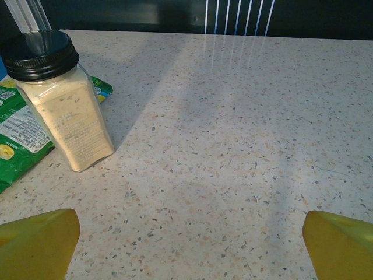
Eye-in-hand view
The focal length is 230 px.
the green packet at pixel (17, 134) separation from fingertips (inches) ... 7.6
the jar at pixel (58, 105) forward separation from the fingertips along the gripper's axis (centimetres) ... 7.6
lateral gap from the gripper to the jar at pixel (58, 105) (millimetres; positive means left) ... +89
